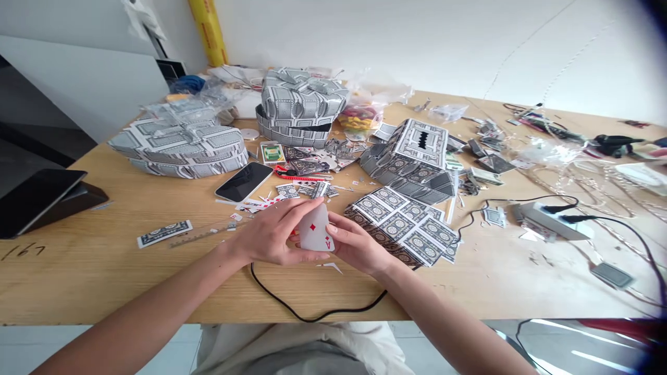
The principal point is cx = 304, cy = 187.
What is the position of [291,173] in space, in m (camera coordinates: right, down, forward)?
(-0.034, -0.046, 0.412)

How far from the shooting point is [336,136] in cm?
58.2

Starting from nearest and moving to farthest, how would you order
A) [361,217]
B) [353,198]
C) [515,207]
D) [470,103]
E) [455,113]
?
[361,217] → [353,198] → [515,207] → [455,113] → [470,103]

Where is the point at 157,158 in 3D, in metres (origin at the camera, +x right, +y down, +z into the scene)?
(-0.287, -0.072, 0.317)

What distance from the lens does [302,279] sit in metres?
0.291

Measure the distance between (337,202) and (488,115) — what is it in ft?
3.821

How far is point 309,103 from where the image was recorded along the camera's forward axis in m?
0.365

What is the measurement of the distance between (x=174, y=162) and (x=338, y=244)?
1.237 feet

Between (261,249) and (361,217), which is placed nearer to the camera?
(261,249)

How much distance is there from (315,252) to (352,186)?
0.268 m

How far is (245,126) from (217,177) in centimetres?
28.6

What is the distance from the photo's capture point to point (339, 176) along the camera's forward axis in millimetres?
462

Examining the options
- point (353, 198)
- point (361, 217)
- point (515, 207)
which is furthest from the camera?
point (515, 207)

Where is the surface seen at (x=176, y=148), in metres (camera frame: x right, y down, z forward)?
(-0.245, -0.096, 0.312)

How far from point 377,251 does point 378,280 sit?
0.267ft

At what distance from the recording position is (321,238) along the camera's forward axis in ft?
0.793

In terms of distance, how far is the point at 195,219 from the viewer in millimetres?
335

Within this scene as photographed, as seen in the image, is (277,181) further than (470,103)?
No

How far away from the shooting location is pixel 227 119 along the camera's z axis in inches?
20.22

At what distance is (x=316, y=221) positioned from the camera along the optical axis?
247 mm

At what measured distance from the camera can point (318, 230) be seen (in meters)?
0.244

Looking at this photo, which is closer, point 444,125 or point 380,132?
point 380,132

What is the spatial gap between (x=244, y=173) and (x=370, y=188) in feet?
1.169
